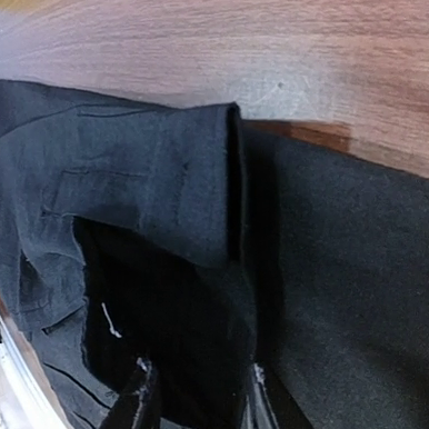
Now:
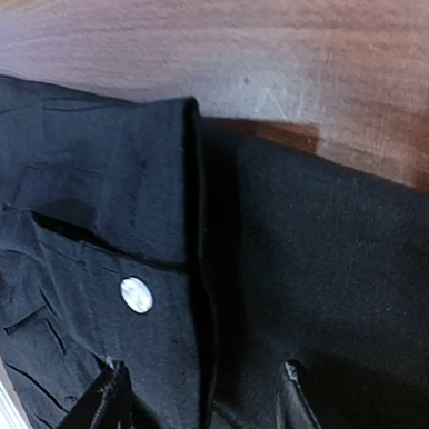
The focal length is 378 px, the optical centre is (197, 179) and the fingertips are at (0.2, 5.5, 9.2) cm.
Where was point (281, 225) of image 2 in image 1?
[319, 219]
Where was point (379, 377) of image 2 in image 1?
[411, 357]
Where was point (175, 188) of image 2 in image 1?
[217, 187]
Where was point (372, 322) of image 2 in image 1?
[405, 306]
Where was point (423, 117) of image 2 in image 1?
out of view
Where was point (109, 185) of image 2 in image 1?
[151, 186]
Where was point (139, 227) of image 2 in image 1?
[182, 225]
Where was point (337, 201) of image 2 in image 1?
[370, 196]
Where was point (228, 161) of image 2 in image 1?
[267, 161]
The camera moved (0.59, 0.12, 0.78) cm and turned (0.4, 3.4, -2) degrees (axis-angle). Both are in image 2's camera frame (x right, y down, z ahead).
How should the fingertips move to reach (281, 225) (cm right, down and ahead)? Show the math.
Same point in image 1: (319, 219)
Lens distortion: too large to triangulate
Depth ≈ 9.8 cm
Right of the camera = (x - centre x) · depth / focal length = (281 - 197) · 9.8 / 378 = 2.2 cm
Down from the camera = (y - centre y) · depth / focal length = (225 - 179) · 9.8 / 378 = 1.2 cm
Offset = (right, down, depth) - fingertips = (2.2, 1.2, 9.8) - (0.2, 5.5, 9.2) = (2.0, -4.3, 0.6) cm
Is that point where the fingertips would close? no
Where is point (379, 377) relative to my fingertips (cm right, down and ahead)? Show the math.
Same point in image 1: (411, 357)
Lens distortion: too large to triangulate
Depth ≈ 7.8 cm
Right of the camera ≈ 4.6 cm
Down from the camera ≈ 5.0 cm
Offset = (right, down, depth) - fingertips = (4.6, 5.0, 7.8) - (0.2, 5.5, 9.2) = (4.4, -0.5, -1.4) cm
Is that point where the fingertips would close? maybe
